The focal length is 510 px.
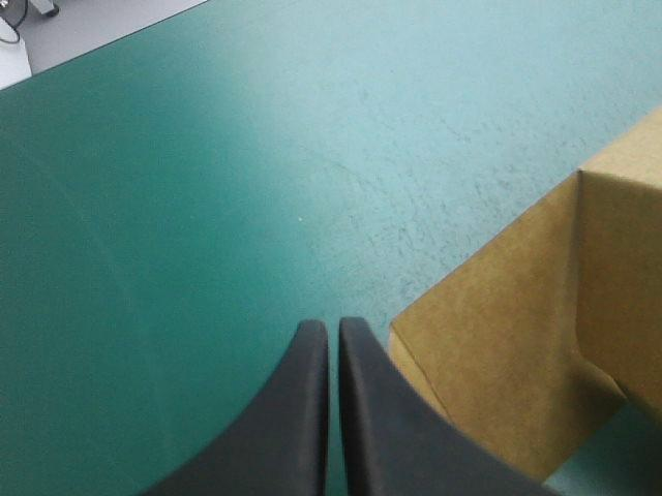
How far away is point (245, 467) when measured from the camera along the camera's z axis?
64 millimetres

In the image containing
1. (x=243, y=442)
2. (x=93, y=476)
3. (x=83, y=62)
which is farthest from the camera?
(x=83, y=62)

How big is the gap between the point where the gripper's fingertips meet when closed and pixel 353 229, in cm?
30.3

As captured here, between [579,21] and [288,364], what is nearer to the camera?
[288,364]

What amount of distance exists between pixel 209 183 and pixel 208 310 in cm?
11.6

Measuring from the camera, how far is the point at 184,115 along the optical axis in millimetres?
489

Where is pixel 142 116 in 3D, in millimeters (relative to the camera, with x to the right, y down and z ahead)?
(-178, -103, 497)

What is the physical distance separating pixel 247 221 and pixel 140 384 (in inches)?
5.96

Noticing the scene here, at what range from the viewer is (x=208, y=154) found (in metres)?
0.47

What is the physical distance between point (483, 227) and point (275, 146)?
19.4cm

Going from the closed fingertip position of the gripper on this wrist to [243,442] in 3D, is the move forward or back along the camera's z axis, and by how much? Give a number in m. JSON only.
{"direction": "back", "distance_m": 0.050}

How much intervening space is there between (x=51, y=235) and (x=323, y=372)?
43.6cm

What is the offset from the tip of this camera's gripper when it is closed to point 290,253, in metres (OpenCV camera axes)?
(-0.032, -0.006, 0.300)

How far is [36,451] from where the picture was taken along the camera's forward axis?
0.38 meters

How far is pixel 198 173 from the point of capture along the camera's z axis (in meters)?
0.46

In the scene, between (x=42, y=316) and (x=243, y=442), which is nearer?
(x=243, y=442)

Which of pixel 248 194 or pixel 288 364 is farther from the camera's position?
pixel 248 194

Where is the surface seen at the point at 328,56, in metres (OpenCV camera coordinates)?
(0.001, -0.162, 0.498)

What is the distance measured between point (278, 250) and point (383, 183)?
0.346 feet

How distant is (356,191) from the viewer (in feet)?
1.43

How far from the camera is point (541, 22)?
1.590 feet

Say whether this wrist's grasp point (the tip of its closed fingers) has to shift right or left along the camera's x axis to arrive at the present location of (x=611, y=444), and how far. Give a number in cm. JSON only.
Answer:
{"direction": "right", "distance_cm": 18.5}

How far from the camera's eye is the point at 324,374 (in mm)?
96

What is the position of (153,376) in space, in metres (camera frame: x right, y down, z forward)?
(-0.132, 0.118, 0.392)

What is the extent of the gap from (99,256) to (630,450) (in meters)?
0.42

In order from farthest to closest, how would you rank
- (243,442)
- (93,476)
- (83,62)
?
(83,62)
(93,476)
(243,442)

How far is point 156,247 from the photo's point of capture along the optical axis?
0.44 m
